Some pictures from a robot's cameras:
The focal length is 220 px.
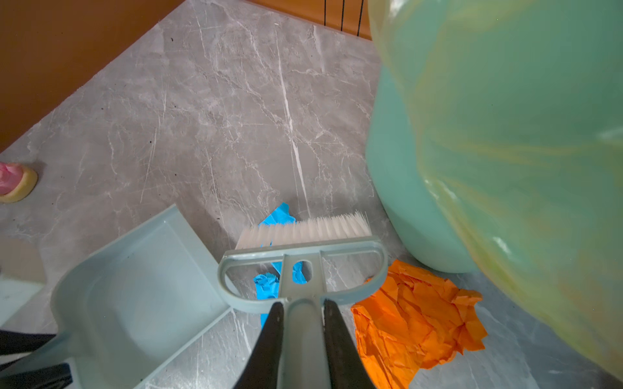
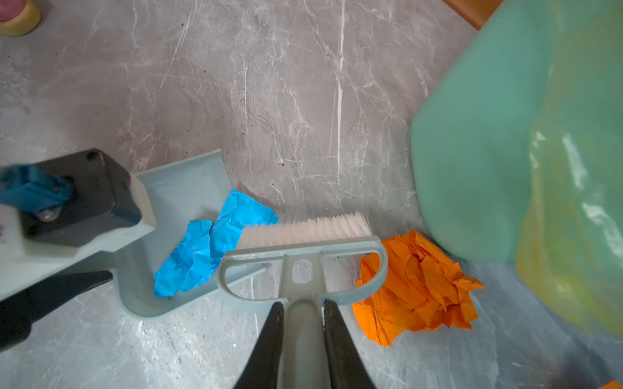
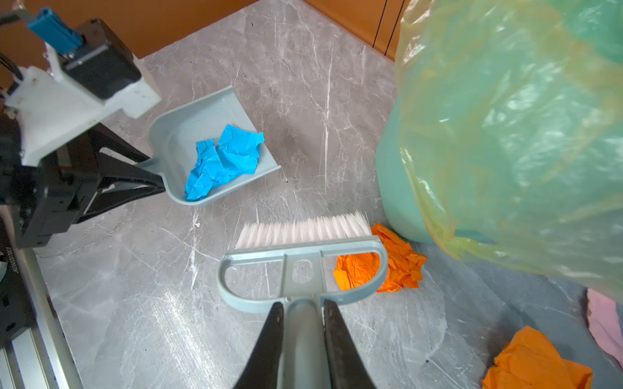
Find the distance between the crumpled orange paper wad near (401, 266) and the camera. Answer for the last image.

296 millimeters

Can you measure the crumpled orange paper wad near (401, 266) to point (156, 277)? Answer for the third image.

340 millimeters

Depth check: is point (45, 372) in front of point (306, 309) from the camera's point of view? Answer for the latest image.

no

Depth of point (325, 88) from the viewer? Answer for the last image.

460 millimeters

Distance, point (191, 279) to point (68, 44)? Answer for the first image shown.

476 millimeters

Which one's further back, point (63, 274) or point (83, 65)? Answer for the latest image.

point (63, 274)

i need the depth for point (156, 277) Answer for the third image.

308 millimeters

